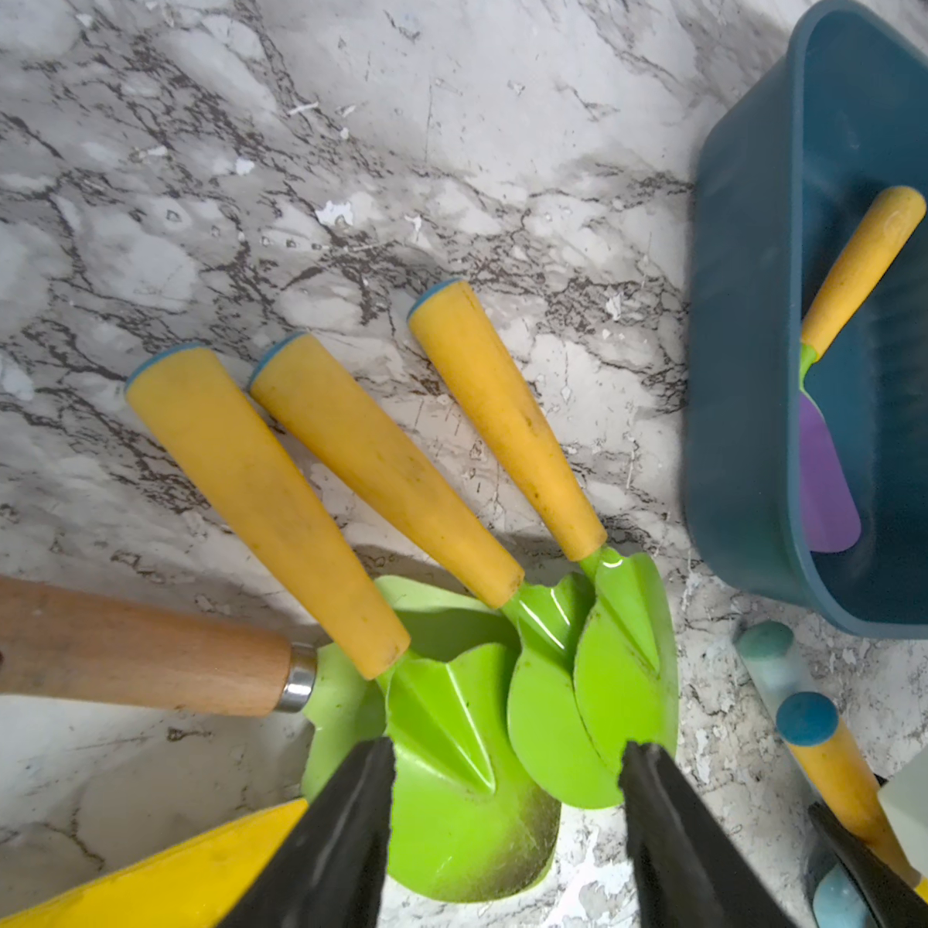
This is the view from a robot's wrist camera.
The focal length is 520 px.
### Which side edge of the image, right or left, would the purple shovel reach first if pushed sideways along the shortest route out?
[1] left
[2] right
[2] right

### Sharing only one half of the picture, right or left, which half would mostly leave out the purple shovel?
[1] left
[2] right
[1] left

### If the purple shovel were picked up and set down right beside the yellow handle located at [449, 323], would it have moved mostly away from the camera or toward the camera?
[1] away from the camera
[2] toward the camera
[2] toward the camera

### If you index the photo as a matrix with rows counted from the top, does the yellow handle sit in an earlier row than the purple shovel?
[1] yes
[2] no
[1] yes

